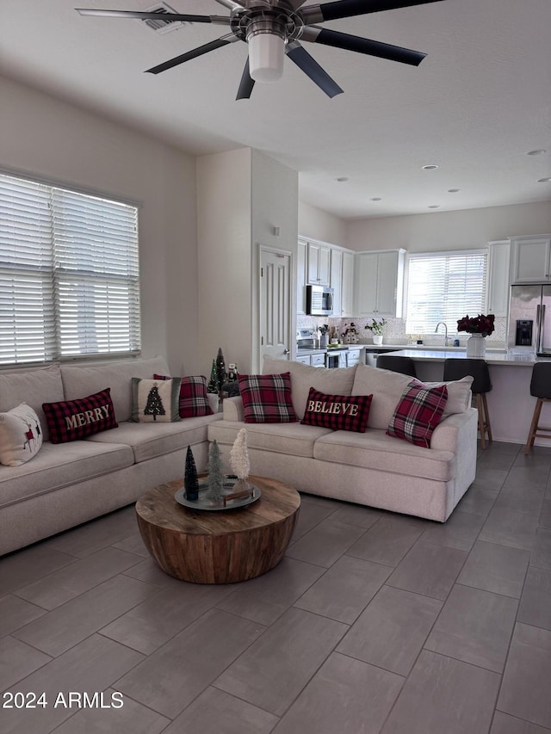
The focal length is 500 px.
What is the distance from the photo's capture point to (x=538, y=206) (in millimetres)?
7535

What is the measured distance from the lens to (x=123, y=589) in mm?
2441

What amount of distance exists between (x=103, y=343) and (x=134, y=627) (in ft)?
9.78

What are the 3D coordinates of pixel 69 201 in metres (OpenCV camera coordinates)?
(-1.74, -1.39, 4.22)

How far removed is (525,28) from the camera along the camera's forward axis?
297cm

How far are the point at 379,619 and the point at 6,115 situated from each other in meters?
4.14

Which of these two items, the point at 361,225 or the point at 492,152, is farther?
the point at 361,225

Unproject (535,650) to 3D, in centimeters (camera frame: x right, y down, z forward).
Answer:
(105, 114, 202)

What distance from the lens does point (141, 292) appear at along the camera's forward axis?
4.97 m

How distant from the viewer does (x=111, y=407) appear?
3922 mm

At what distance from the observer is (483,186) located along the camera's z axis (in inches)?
261

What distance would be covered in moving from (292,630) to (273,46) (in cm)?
252

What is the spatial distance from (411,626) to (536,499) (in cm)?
206

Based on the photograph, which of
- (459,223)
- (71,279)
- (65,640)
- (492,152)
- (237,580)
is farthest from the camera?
(459,223)

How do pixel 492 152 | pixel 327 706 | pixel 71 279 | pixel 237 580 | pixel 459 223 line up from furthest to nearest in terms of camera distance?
pixel 459 223, pixel 492 152, pixel 71 279, pixel 237 580, pixel 327 706

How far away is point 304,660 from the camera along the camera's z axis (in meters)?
1.94

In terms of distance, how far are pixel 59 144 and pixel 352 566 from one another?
3.89 m

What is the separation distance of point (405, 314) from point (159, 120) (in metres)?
5.52

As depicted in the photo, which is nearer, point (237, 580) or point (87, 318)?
point (237, 580)

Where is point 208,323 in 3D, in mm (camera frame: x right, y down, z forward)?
(-759, -499, 5695)

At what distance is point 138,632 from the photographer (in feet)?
6.93

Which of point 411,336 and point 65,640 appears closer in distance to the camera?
point 65,640

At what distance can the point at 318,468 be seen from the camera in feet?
12.1
